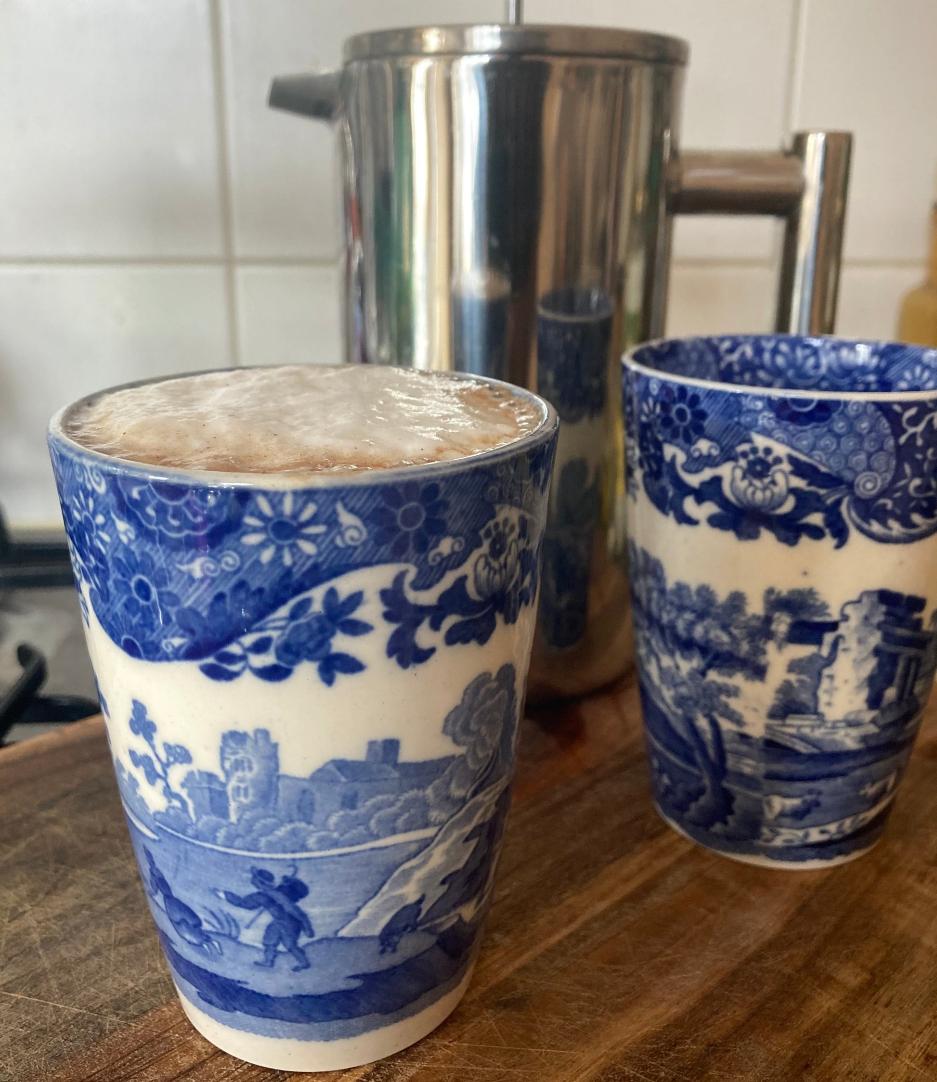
I want to know how far the french press lid seen at [519, 44] is from the blue and white ceramic beaker seen at [315, 727]. No need to be exact. -> about 21 centimetres
Length of the blue and white ceramic beaker seen at [315, 727]? No need to be exact. -> about 11 centimetres
What is the depth value of the blue and white ceramic beaker seen at [315, 727]? No need to be exact. -> about 27 centimetres
Need to know how long the french press lid is before moving on. No need to be exact. -> about 9 centimetres
For a two-finger grasp, how wide is the stainless steel french press? No need to be exact. -> about 18 centimetres
